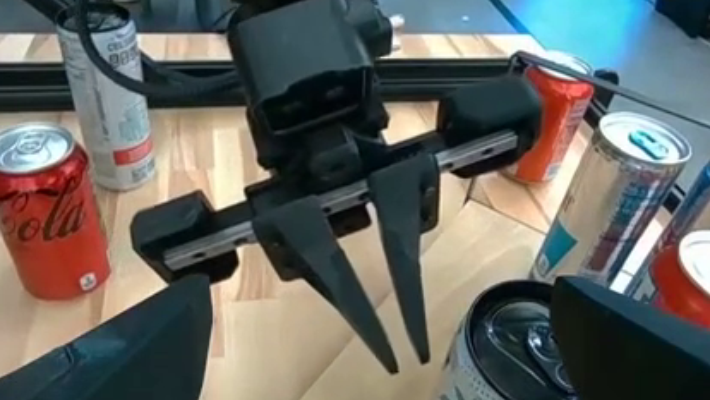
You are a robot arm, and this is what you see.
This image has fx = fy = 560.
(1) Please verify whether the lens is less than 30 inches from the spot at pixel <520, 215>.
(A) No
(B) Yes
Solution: (B) Yes
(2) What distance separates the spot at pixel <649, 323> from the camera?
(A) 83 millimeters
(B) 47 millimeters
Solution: (A) 83 millimeters
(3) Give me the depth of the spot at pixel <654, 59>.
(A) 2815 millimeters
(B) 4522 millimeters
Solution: (A) 2815 millimeters
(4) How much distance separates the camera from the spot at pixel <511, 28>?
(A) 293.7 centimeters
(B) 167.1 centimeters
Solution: (A) 293.7 centimeters
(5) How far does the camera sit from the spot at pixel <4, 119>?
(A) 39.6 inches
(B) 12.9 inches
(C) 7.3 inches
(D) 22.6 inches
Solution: (D) 22.6 inches
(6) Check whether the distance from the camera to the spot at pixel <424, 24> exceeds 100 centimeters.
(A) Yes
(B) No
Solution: (A) Yes
